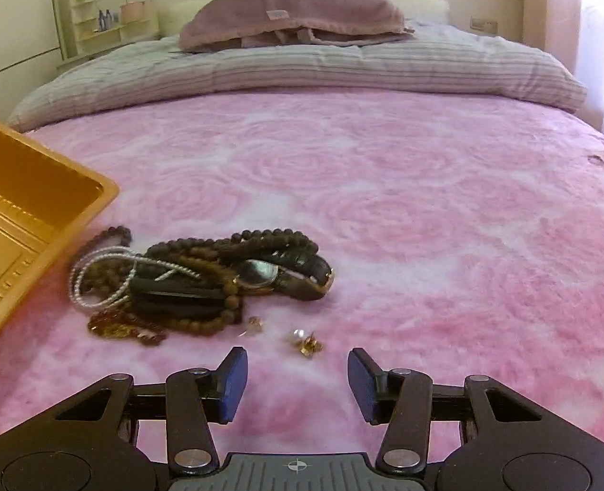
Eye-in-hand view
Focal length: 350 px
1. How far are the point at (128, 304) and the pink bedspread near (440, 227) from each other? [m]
They're about 0.246 meters apart.
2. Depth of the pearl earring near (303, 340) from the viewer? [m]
It's roughly 0.191 meters from the lens.
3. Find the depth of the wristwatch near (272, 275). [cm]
Depth: 22.7 centimeters.
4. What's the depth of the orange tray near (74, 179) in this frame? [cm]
The depth is 27.6 centimeters.
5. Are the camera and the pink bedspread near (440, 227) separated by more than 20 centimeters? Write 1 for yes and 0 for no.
1
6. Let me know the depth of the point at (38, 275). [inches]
Estimated at 7.3 inches.
